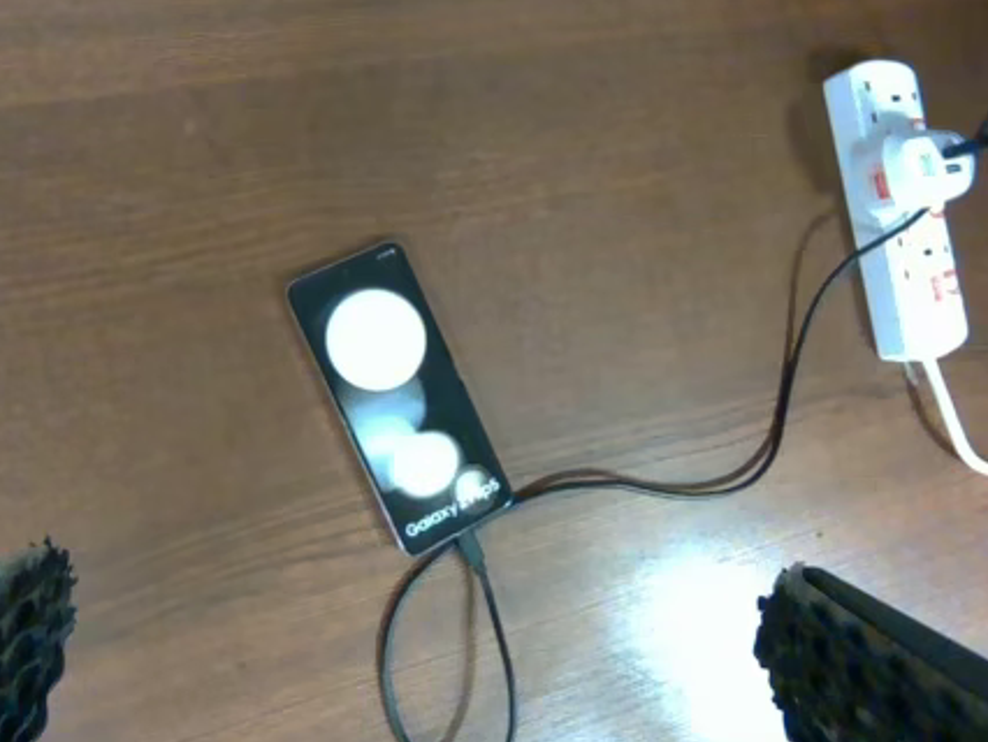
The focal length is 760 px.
How long is it, the black phone? I need it in centimeters. Digits only.
Answer: 16.4
For a 4.8 centimeters opening, is the black phone narrow enough? (yes/no)
Answer: no
